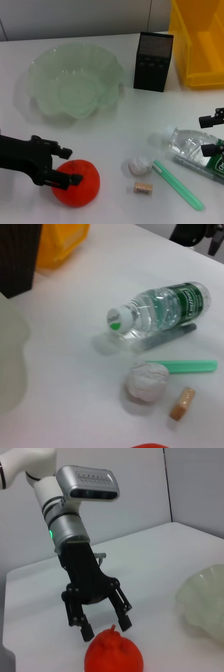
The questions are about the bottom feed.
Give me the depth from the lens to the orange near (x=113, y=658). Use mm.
363 millimetres
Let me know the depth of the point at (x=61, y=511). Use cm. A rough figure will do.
45 centimetres
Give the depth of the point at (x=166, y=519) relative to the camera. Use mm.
1021 millimetres
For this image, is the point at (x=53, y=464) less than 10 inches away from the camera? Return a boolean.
false
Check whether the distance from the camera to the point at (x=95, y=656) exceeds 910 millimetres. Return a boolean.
false
